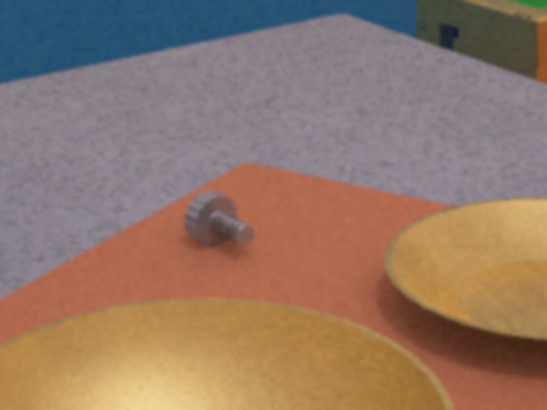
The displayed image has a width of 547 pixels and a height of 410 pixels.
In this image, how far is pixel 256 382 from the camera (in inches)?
23.13

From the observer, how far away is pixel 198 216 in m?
0.761

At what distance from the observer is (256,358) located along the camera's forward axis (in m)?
0.590

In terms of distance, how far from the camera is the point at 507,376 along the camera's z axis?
64.3cm

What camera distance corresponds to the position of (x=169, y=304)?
0.592m

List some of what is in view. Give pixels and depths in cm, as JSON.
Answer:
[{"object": "bolt", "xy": [216, 222], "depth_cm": 76.3}]
